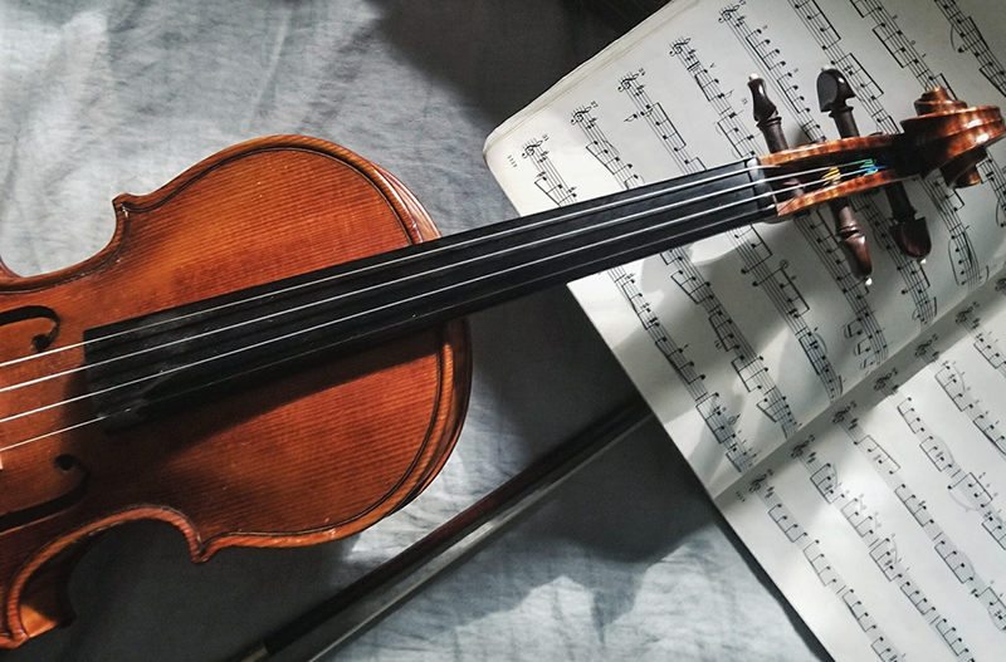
[request] Depth of the surface at (16,472) from the viewer?
[reply] 0.362 meters
[request] Depth of the violin neck at (397,292) from the viewer?
[reply] 0.359 meters
[request] Depth of the surface at (216,303) from the viewer?
[reply] 0.362 meters
